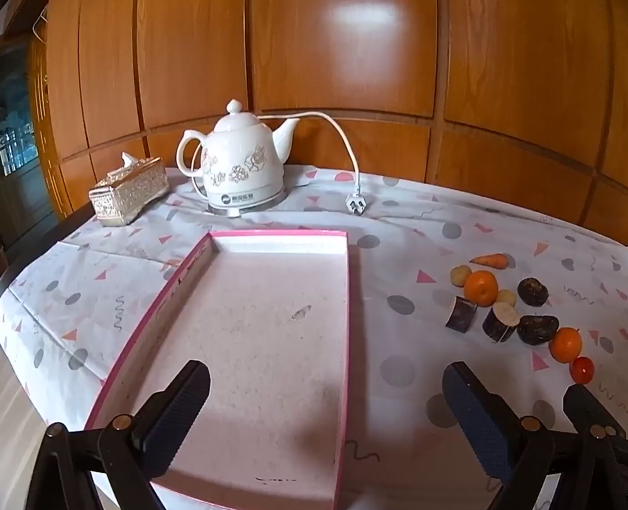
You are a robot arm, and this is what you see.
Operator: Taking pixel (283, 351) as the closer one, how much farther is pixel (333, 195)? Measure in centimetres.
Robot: about 28.9 centimetres
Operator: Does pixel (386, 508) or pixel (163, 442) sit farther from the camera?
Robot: pixel (386, 508)
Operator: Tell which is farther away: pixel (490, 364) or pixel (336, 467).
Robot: pixel (490, 364)
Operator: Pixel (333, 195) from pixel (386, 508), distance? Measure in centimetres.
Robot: about 48.2 centimetres
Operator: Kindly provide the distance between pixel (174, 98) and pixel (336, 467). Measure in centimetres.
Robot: about 78.4 centimetres
